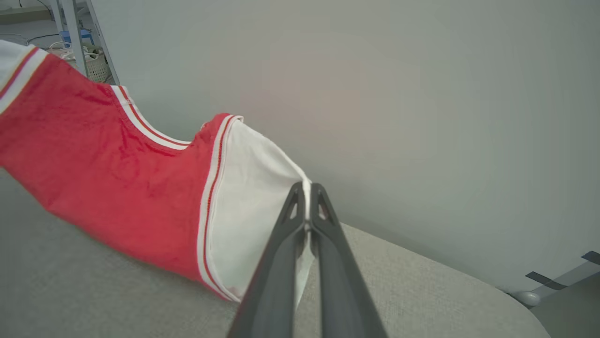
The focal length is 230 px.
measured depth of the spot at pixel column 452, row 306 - 27 cm
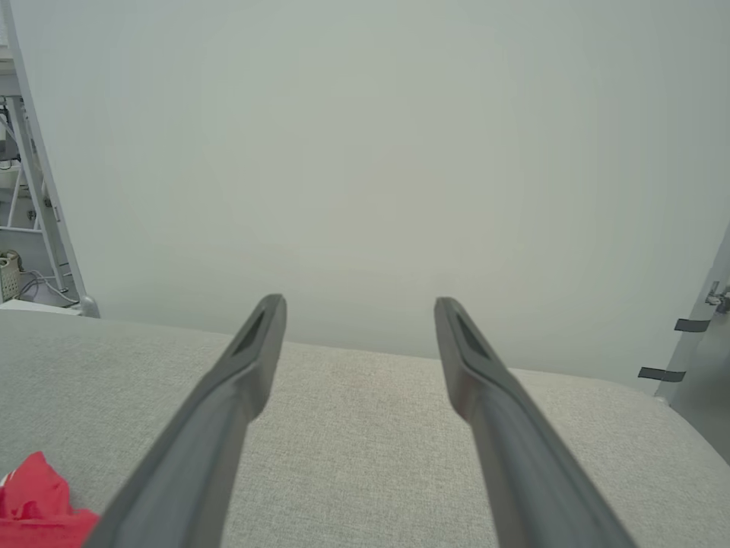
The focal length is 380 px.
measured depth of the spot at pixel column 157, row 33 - 57 cm
